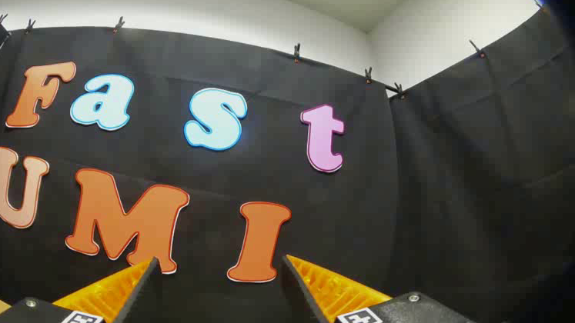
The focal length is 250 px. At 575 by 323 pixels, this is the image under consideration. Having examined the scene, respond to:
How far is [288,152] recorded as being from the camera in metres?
0.811

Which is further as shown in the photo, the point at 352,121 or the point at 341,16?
the point at 341,16

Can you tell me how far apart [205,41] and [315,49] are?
1.351 metres

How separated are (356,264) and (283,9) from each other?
2.351m

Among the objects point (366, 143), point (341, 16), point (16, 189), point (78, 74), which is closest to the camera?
point (16, 189)

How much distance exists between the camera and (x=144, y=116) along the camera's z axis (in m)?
0.665

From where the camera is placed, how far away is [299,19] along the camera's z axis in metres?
1.984

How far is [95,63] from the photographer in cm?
62.6

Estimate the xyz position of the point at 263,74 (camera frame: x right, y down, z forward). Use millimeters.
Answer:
(-77, -376, 888)

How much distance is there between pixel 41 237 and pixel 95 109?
533mm

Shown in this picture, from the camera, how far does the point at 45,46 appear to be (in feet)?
1.763

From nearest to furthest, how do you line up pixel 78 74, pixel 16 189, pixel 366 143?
pixel 16 189, pixel 78 74, pixel 366 143

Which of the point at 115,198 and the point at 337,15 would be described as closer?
the point at 115,198

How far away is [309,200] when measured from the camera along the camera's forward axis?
79.0 centimetres

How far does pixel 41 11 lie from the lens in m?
0.848

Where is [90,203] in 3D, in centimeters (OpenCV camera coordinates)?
(-55.7, 15.2, 53.9)

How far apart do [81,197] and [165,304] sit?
0.448 meters

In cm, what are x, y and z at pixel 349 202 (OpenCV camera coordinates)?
(22.5, 16.2, 84.4)

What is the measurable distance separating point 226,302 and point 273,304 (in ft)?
0.488

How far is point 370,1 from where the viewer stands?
6.135 ft

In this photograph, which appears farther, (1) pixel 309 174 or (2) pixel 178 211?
(1) pixel 309 174

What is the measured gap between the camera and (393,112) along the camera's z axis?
1077 millimetres

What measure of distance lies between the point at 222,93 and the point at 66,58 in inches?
26.21
